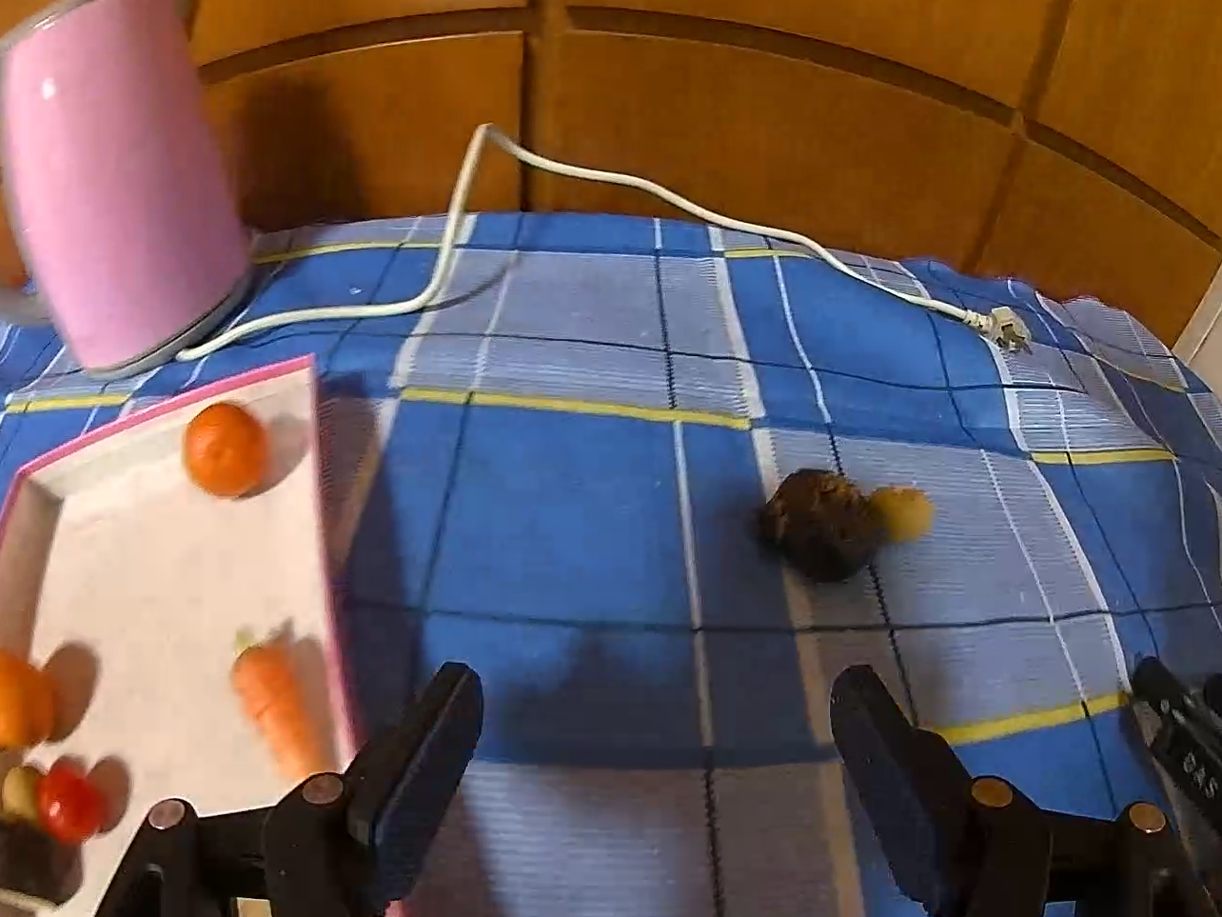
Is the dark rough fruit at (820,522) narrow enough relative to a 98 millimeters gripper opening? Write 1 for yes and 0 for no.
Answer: 1
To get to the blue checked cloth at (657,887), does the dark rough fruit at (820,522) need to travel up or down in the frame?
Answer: down
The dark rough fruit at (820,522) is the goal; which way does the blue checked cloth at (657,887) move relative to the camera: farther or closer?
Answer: farther
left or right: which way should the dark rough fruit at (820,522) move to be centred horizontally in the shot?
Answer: left
